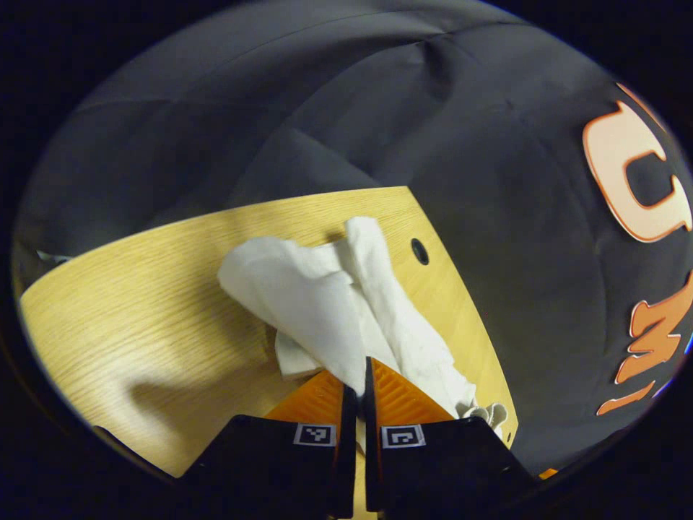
the spot at (525,192) observed depth	0.327 m
the spot at (438,229) camera distance	0.481 m
relative depth the spot at (272,113) wrt the spot at (221,397)	0.277 m
straight-line distance the spot at (525,192) to the spot at (377,366)	0.441 m
range to the spot at (347,213)	0.280 m
range to the spot at (169,273)	0.116 m
